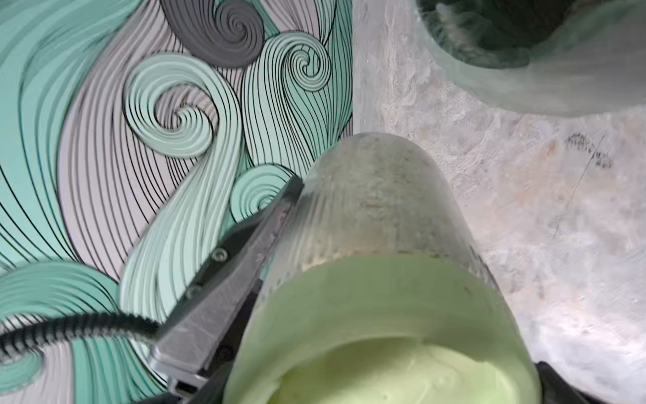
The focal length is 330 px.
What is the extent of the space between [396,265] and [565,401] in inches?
1.97

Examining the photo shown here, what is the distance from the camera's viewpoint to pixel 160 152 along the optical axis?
642 mm

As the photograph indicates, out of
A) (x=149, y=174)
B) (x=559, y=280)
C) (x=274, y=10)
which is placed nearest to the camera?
(x=559, y=280)

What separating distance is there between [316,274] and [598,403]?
45.8 centimetres

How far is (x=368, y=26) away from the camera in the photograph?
67.0cm

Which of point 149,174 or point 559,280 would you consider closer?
point 559,280

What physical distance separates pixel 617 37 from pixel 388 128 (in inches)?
19.70

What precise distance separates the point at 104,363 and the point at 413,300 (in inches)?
28.86

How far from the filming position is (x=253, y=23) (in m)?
0.687

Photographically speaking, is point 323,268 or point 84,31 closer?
point 323,268

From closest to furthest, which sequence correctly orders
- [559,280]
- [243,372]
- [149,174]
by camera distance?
[243,372] < [559,280] < [149,174]

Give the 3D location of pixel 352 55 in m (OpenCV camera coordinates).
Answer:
(0.076, -0.325, 0.781)

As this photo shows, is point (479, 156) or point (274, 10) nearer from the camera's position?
point (479, 156)

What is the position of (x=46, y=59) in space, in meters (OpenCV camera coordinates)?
(-0.392, -0.194, 0.559)

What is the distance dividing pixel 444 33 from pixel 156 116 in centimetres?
55.0

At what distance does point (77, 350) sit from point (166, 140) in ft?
1.140

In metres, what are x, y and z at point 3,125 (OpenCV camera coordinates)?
(-0.433, -0.101, 0.549)

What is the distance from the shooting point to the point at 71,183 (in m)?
0.593

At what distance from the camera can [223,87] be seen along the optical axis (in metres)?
0.676

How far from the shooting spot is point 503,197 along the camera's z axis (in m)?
0.431

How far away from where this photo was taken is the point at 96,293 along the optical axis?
63.0cm

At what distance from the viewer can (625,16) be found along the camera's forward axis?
0.413ft

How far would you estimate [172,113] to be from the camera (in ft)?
2.110
